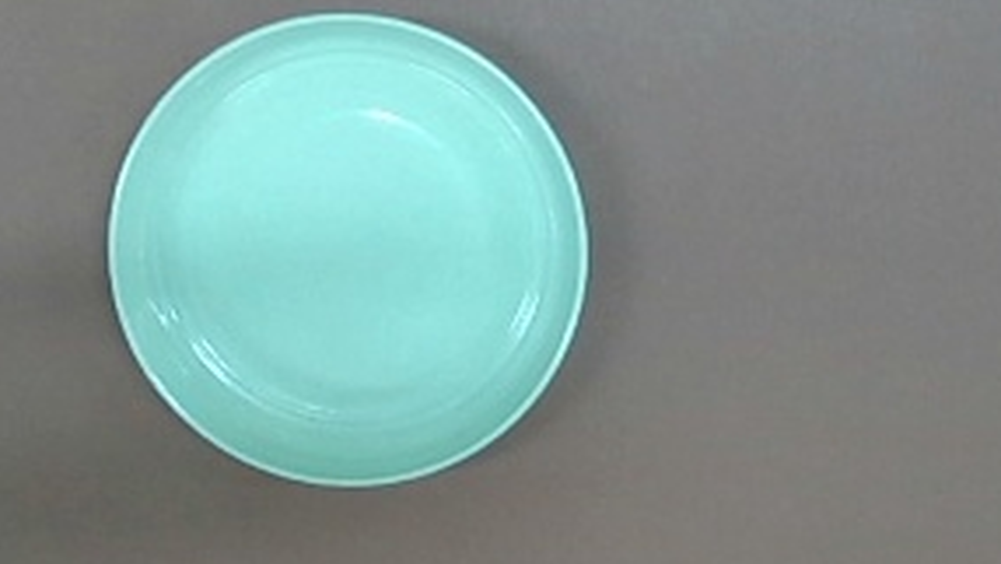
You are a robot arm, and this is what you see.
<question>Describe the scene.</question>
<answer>A single round mint-green plate with a pale rim rests on a plain grey-brown surface. It sits left of centre and is empty, with a few shiny reflections on it. The rest of the surface is bare.</answer>
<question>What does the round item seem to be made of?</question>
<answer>Glazed ceramic or glossy plastic</answer>
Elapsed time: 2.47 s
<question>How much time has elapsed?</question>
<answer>2.47 s</answer>
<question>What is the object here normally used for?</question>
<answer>Serving or holding food</answer>
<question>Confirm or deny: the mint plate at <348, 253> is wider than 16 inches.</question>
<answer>no</answer>
